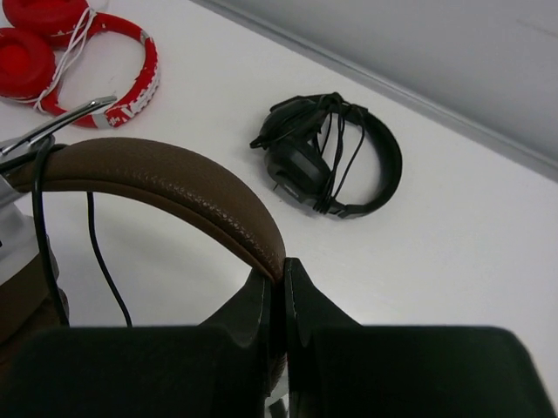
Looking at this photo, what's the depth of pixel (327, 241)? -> 0.453 meters
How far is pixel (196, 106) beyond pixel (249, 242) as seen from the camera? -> 0.368 meters
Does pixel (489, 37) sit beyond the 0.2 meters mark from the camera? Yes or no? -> yes
